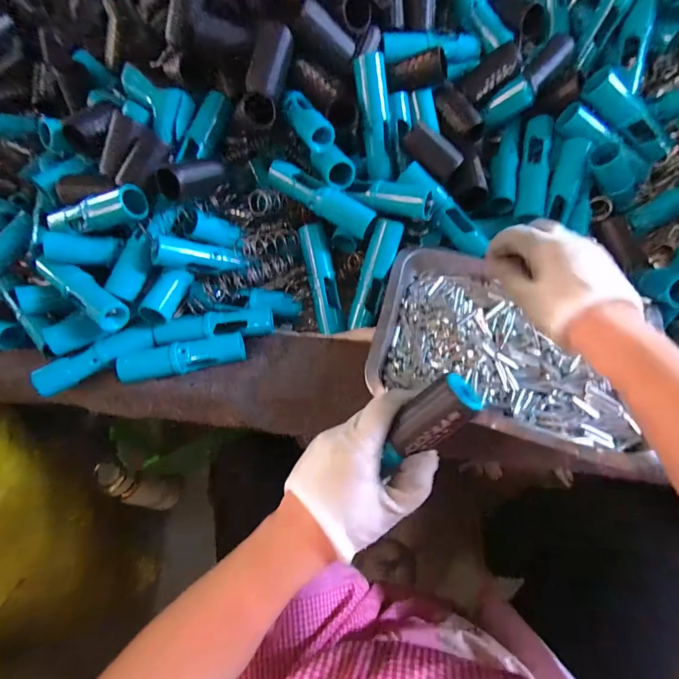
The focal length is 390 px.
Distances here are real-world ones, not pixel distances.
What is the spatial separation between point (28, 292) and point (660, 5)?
745 mm

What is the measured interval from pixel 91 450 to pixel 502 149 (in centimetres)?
77.9

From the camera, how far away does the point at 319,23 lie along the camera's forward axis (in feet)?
1.213

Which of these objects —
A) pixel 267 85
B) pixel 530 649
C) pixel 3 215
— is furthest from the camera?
pixel 3 215

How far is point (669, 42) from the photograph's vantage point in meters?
0.433

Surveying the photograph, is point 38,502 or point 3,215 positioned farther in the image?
point 38,502

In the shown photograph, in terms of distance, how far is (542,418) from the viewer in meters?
0.334

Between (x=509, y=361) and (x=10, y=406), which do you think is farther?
(x=10, y=406)

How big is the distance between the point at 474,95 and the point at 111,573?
3.239 feet

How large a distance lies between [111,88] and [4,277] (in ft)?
0.831

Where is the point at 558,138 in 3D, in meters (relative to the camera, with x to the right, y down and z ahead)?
(0.237, -0.217, 0.416)

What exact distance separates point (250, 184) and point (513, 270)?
30.1 centimetres

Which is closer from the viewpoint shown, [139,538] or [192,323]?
[192,323]

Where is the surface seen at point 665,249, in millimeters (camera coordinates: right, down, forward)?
(379, -105, 449)

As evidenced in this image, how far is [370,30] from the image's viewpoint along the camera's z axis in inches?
15.61

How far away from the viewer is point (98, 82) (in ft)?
1.491

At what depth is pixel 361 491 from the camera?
248mm

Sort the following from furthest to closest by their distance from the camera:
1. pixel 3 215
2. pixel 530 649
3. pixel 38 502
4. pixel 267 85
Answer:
pixel 38 502, pixel 3 215, pixel 530 649, pixel 267 85

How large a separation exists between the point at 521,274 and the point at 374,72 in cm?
24.9

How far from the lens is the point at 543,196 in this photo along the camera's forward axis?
1.362 ft

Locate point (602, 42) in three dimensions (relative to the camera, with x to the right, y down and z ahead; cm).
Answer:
(29.2, -33.0, 42.8)

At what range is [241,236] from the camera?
0.420 m

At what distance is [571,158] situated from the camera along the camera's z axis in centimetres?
41.4
